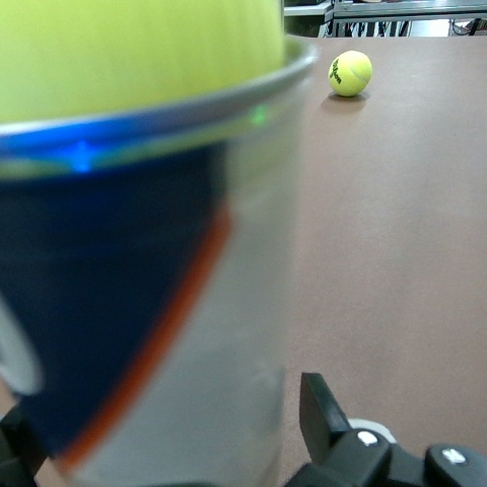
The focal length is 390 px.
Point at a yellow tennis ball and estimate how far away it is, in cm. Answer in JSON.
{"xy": [350, 71], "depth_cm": 63.6}
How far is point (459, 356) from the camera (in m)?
0.251
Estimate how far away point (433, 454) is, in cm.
9.8
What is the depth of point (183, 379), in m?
0.143
